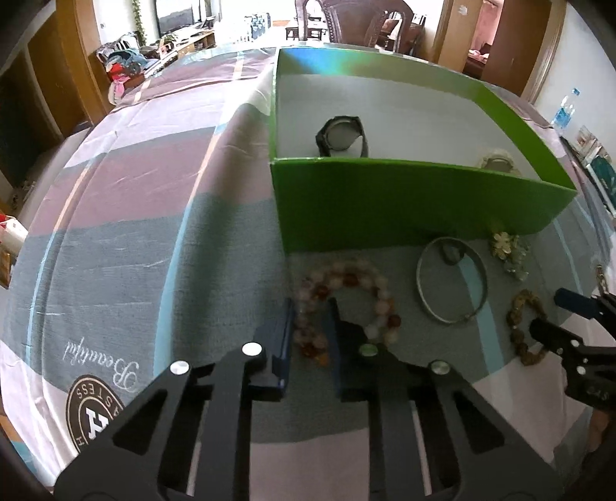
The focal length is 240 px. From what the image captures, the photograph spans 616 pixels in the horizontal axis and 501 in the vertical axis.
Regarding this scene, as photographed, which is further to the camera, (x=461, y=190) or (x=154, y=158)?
(x=154, y=158)

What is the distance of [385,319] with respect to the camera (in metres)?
0.125

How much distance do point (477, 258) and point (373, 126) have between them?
0.540 feet

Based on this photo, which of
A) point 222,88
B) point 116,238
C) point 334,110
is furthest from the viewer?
point 222,88

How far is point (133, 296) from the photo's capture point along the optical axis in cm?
12.7

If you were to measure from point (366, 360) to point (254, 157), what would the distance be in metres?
0.173

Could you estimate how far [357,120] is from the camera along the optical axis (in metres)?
0.170

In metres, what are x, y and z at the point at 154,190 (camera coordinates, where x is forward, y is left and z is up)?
(0.173, 0.136, 0.052)

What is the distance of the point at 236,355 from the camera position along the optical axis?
0.239 feet

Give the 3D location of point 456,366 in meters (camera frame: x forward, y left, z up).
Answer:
(0.112, -0.091, -0.072)

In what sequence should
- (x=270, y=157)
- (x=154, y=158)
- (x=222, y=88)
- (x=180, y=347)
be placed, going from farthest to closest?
1. (x=222, y=88)
2. (x=154, y=158)
3. (x=180, y=347)
4. (x=270, y=157)

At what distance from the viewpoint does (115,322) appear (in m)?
0.117

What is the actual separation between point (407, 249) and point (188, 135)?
238mm

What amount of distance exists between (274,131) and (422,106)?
0.257 meters

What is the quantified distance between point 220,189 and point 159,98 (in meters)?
0.302

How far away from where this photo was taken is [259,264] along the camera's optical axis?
14.2 cm

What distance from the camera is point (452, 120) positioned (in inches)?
9.70

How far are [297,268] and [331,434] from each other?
99 mm

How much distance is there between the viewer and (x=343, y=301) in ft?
0.436

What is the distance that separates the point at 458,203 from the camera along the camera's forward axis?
111 millimetres

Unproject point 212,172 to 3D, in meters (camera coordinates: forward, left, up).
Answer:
(0.159, 0.071, 0.058)

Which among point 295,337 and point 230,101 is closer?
point 295,337

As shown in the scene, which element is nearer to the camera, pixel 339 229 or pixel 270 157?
pixel 270 157
